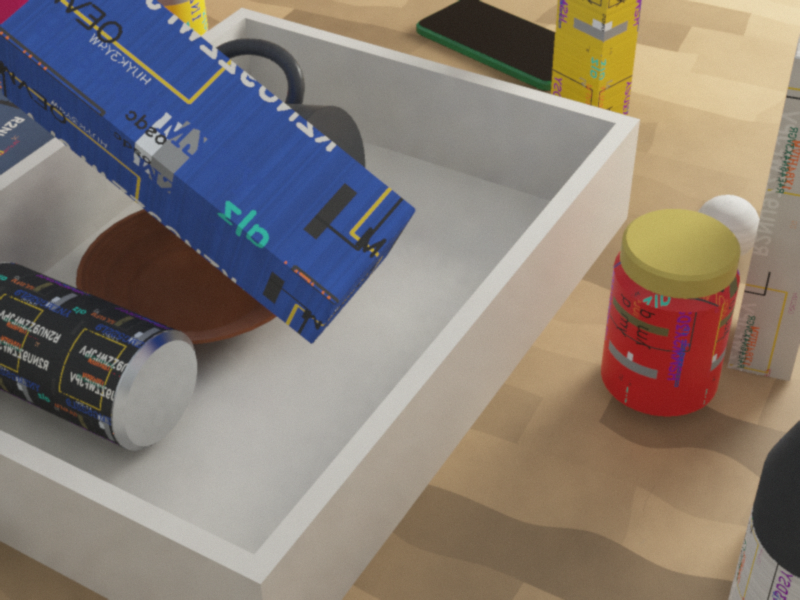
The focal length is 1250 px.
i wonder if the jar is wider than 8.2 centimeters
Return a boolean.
False
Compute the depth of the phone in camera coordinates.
98.0 centimeters
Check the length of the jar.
11.0 centimeters
